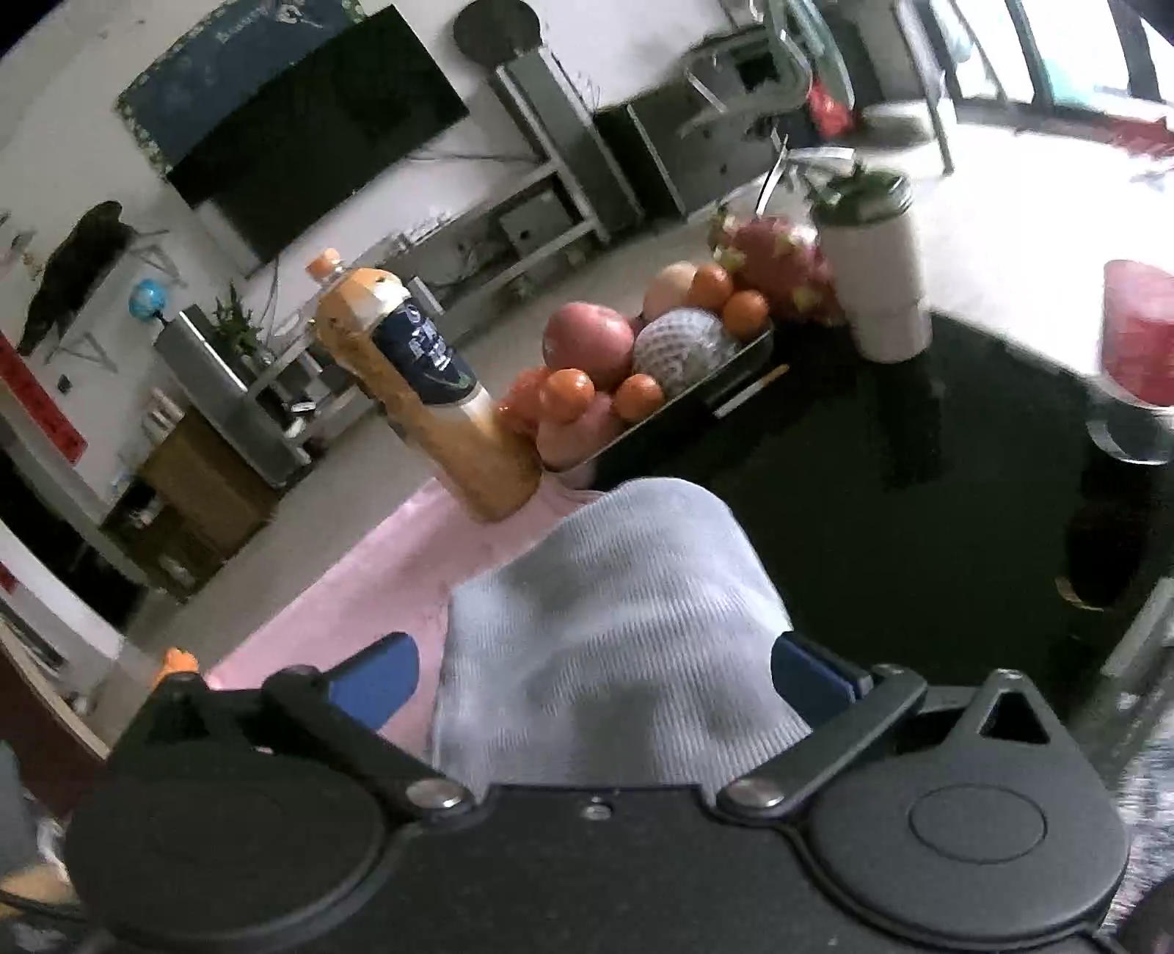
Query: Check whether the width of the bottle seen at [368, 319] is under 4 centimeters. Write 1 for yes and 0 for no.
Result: 0
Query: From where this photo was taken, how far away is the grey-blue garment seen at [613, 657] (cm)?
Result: 24.0 centimeters
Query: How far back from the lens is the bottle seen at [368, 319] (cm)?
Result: 36.6 centimeters
